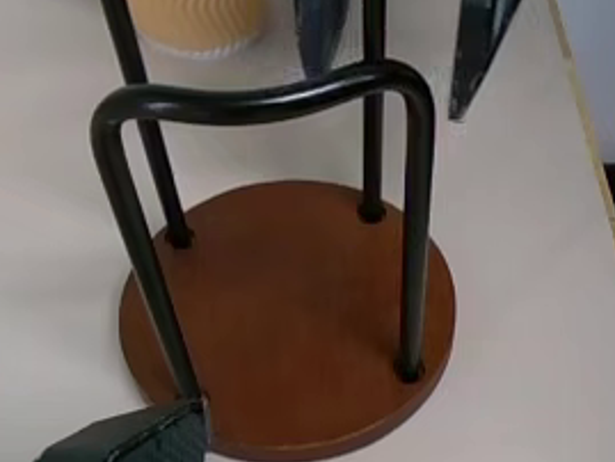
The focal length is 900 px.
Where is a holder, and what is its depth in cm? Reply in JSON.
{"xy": [289, 277], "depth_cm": 29.0}
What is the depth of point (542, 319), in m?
0.295
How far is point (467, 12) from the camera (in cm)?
22.7
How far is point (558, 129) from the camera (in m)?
0.343
